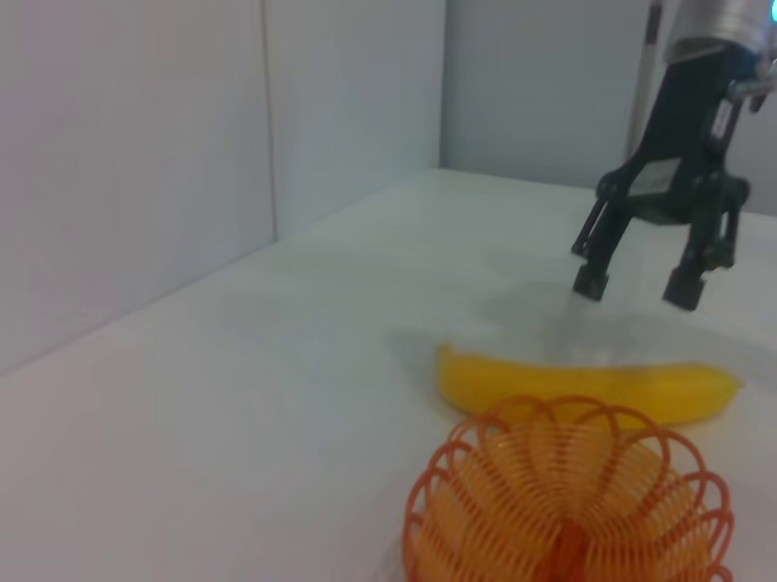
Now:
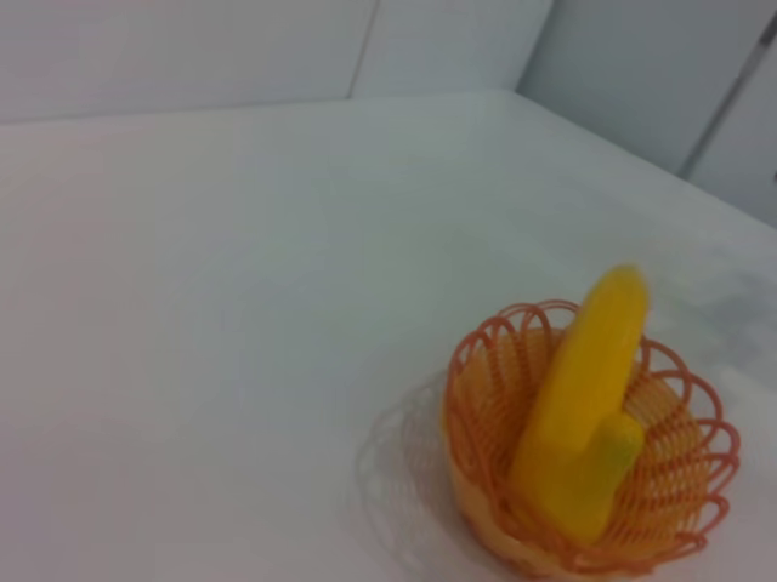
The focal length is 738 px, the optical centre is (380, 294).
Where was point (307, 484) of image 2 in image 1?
out of view
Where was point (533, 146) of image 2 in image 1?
[467, 216]
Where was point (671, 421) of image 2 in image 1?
[661, 485]
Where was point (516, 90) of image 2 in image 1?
[438, 165]
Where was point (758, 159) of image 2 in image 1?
hidden
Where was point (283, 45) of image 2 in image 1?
[190, 220]
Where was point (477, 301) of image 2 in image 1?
[443, 410]
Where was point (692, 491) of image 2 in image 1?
[698, 565]
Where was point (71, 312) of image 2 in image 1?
out of view
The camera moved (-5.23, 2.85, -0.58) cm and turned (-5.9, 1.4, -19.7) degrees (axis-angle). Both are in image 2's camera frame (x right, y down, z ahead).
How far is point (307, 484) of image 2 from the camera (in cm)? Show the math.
Match in image 1: out of view, so can't triangulate
Estimated depth ≈ 29.5 cm
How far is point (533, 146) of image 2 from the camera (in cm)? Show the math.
Match in image 1: (467, 216)
Lens distortion: small
Without the rotation = (467, 216) rotated by (5.9, -1.4, 19.7) degrees = (485, 171)
Parallax in x = 485 - 533 = -48 px
Pixels from centre = 485 - 380 = 105 px
Depth = (focal length · move right - pixels from centre · move ahead) / parallax = (738 · (-5.23) - 105 · (-0.58)) / (-48) = (-3859.74 - (-60.9)) / (-48) = -3798.84 / (-48) = 79.1 cm
